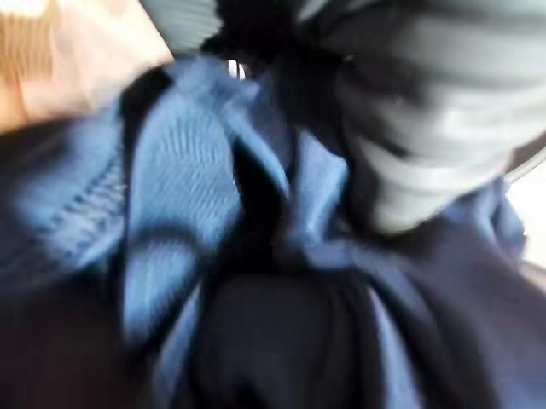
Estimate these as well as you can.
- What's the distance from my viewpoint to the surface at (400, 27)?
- 9.1 centimetres
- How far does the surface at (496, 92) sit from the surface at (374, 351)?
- 9.5 centimetres
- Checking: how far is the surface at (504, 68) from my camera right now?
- 8.6 centimetres
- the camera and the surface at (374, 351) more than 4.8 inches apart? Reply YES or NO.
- NO
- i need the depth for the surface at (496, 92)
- 9.1 centimetres
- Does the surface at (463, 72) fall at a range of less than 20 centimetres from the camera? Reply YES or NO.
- YES
